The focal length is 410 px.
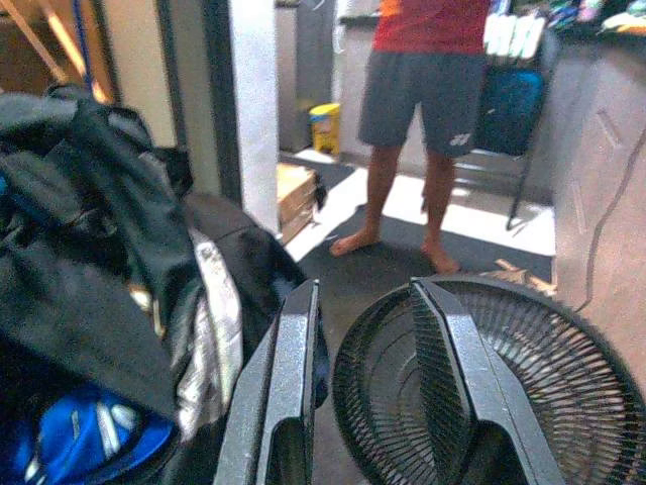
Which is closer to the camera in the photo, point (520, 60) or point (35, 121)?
point (35, 121)

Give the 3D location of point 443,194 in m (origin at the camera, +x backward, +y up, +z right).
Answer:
(-1.372, 0.146, 0.401)

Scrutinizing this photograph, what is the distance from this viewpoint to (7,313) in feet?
0.666

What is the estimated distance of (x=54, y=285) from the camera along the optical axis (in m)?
0.221

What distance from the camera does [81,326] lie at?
0.222 m

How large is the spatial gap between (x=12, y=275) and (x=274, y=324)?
7.96 inches

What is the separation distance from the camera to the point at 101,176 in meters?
0.270

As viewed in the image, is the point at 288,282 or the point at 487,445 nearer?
the point at 487,445

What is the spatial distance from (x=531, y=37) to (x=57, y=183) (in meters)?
1.746

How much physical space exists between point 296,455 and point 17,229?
23.7 centimetres

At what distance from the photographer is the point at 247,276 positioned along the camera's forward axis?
354 millimetres

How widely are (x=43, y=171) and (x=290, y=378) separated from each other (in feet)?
0.817

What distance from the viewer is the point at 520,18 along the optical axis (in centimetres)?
154.0

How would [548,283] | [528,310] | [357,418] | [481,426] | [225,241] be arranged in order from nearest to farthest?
1. [481,426]
2. [225,241]
3. [528,310]
4. [357,418]
5. [548,283]

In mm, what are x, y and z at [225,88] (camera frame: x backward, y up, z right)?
(-1047, 383, -252)

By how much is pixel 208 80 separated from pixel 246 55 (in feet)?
0.412

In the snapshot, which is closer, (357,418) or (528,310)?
(528,310)

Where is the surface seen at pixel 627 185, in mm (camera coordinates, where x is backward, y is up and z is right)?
(-879, 113, 653)

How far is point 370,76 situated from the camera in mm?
1253

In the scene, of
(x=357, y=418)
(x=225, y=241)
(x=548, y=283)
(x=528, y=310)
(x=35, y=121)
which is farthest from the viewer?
(x=548, y=283)

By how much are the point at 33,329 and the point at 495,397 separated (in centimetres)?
22.3

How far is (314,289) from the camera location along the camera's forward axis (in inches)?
3.84

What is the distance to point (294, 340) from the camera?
0.263 ft
